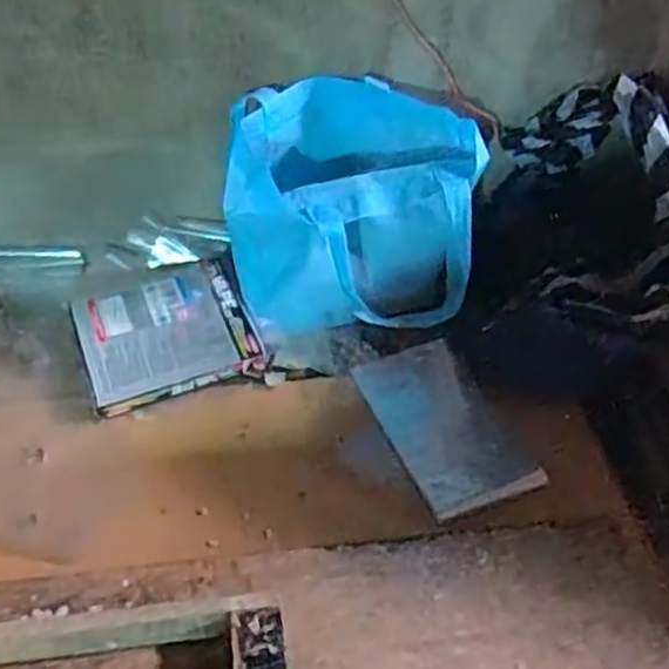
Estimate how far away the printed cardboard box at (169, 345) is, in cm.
78.8
